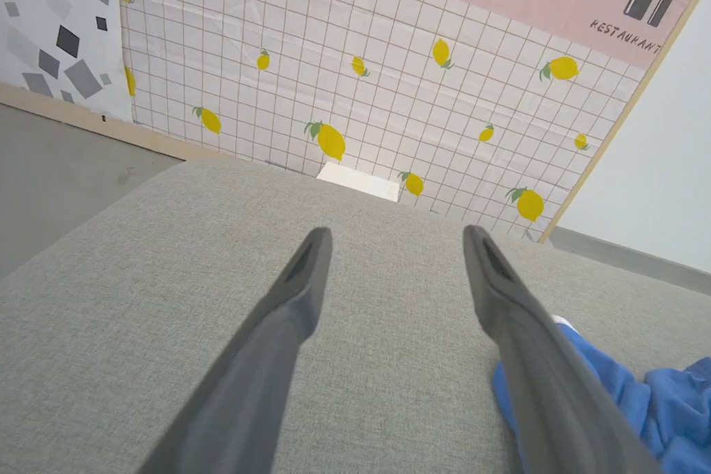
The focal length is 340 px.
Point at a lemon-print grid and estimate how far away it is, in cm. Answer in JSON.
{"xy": [398, 110], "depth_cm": 85.0}
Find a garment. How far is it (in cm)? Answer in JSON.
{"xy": [701, 423], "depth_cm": 20.4}
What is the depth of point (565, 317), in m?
0.33
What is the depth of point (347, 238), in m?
0.34
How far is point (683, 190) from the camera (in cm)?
105.9
